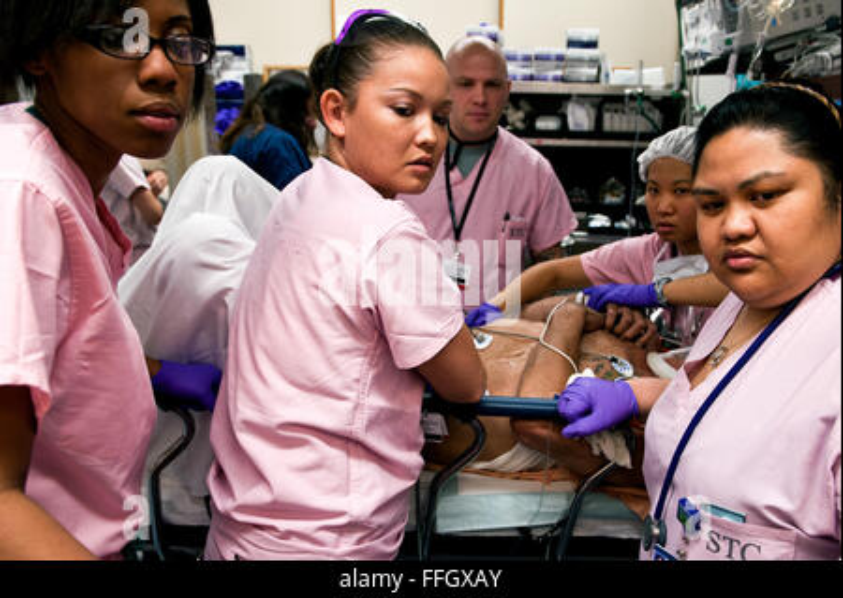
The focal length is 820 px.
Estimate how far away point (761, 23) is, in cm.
114.5
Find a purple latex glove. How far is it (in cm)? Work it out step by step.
Position in the image: (594, 405)
Edge pixels: (559, 413), (634, 396)
Size in pixels = √((634 - 559)² + (413 - 396)²) = 77 px
Real size ≈ 13.1 cm
Depth = focal length · real size / size in pixels = 820 · 13.1 / 77 = 139.5 cm
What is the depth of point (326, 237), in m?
1.25
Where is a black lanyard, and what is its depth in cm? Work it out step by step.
Position in the image: (474, 188)
Edge pixels: (454, 237), (495, 132)
Size in pixels = √((495 - 454)² + (237 - 132)²) = 113 px
Real size ≈ 27.8 cm
Depth = focal length · real size / size in pixels = 820 · 27.8 / 113 = 201.7 cm
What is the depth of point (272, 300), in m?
1.28
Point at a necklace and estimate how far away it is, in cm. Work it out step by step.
Position in the image: (737, 340)
Edge pixels: (709, 362), (774, 313)
Size in pixels = √((774 - 709)² + (362 - 313)²) = 81 px
Real size ≈ 11.8 cm
Depth = focal length · real size / size in pixels = 820 · 11.8 / 81 = 119.5 cm
